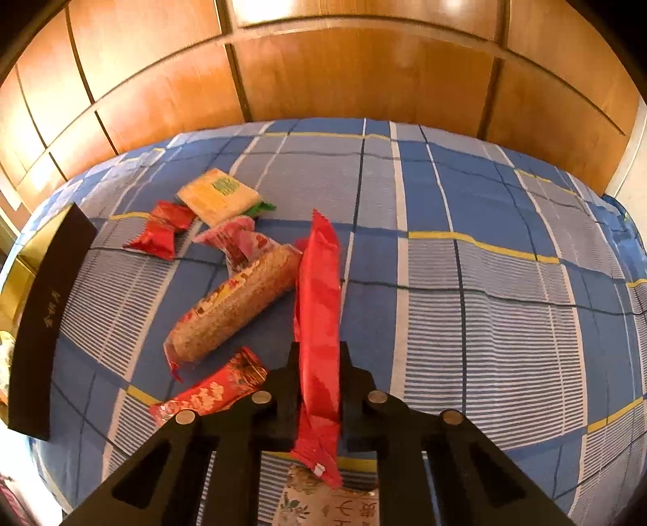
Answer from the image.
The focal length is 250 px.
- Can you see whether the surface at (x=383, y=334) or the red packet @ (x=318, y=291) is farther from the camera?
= surface at (x=383, y=334)
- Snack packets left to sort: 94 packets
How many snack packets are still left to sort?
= There are 94 packets left to sort.
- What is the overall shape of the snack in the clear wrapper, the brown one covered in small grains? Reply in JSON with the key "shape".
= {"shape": "cylindrical"}
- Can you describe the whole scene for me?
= Several wrapped snacks lie on a bed with a blue and grey plaid cover, and a black gripper reaches in from the bottom of the view. A dark open box sits at the left edge. Behind the bed is a shiny tan panelled headboard.
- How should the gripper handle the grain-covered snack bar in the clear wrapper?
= Grip it gently around the middle so the snack inside doesn't get crushed.
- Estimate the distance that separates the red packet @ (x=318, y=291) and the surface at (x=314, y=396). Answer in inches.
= 1.5
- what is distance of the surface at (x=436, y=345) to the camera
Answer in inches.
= 5.2
